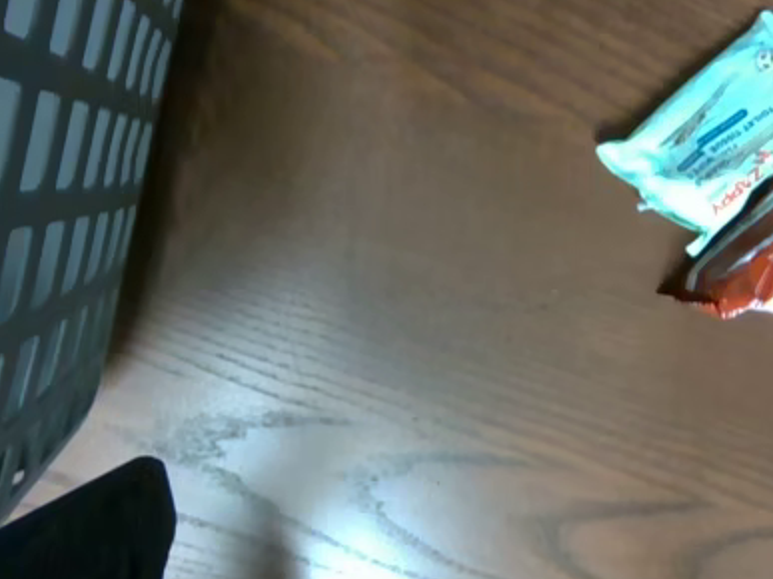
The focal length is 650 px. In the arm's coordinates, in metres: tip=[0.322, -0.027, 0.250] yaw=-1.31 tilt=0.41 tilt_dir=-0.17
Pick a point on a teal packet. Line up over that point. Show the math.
Teal packet: pixel (758, 114)
Where the gripper would land: (388, 288)
Error right in the picture ≈ 0.190 m
Error up in the picture ≈ 0.094 m
Picture right, in the arm's axes = (cos(yaw), sin(yaw)) = (cos(-1.31), sin(-1.31)) = (0.258, -0.966)
Picture up, in the arm's axes = (-sin(yaw), cos(yaw)) = (0.966, 0.258)
Move = error right * picture right + error up * picture up = 0.190 * (0.258, -0.966) + 0.094 * (0.966, 0.258) = (0.140, -0.159) m
New position = tip + move = (0.322, -0.027) + (0.140, -0.159) = (0.462, -0.186) m
Length of the move = sqrt(0.140^2 + (-0.159)^2) = 0.212 m
Lined up before moving (within 0.02 m)? 0.212 >= 0.02, so no
